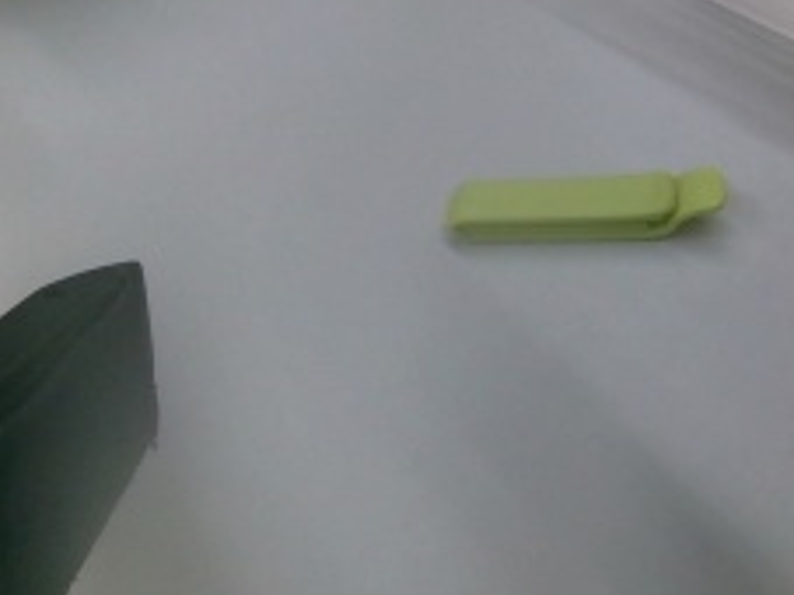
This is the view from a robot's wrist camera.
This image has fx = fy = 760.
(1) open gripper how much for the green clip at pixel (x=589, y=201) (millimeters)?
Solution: 15
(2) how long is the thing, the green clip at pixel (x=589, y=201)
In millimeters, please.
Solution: 66
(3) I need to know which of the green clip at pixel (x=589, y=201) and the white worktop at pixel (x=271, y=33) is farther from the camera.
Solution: white worktop
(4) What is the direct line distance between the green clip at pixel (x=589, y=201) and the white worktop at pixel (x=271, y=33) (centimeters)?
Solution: 14.8
